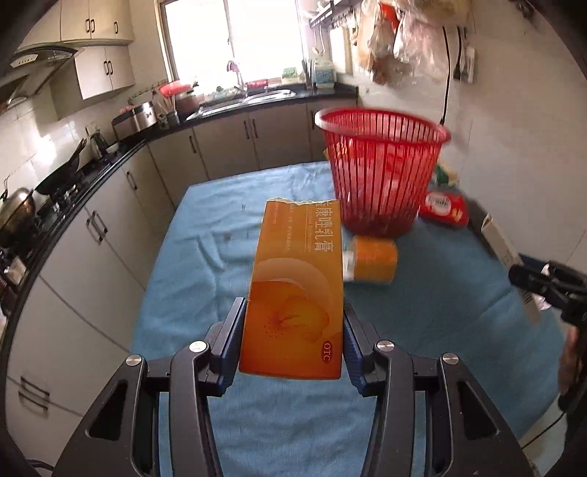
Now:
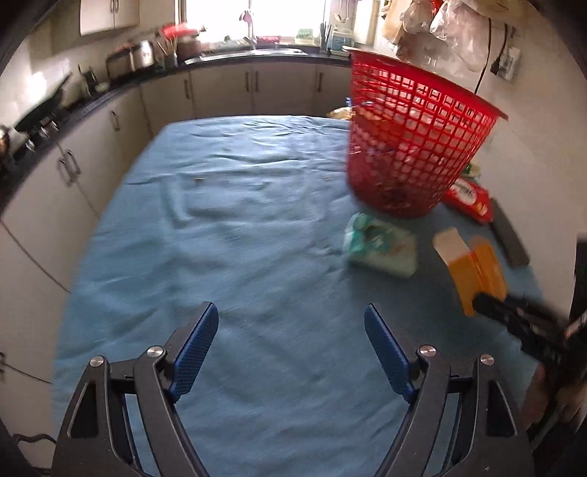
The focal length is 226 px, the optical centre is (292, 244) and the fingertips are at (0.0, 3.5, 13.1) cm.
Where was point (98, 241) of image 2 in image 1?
[156, 287]
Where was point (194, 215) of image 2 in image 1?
[229, 262]
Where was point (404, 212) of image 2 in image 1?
[386, 234]
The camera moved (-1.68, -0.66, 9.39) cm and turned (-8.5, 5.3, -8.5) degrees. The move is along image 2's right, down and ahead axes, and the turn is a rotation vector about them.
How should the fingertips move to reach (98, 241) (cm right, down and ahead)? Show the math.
In image 1: (156, 287)
Lens distortion: too large to triangulate
Depth ≈ 20.8 cm
Right of the camera ≈ -24.5 cm
Down from the camera ≈ -0.4 cm
From the fingertips = (right, down, depth) − fingertips = (-24.5, -0.4, 20.8) − (0.0, 3.5, 13.1) = (-24.5, -3.9, 7.7) cm
If I closed now, would that point be between the fingertips? no
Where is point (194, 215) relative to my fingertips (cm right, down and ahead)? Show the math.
In image 1: (229, 262)
Lens distortion: too large to triangulate
Depth ≈ 24.4 cm
Right of the camera ≈ -11.3 cm
Down from the camera ≈ -3.4 cm
From the fingertips = (right, down, depth) − fingertips = (-11.3, -3.4, 24.4) − (0.0, 3.5, 13.1) = (-11.3, -6.9, 11.3) cm
If I closed now, would that point be between the fingertips? no
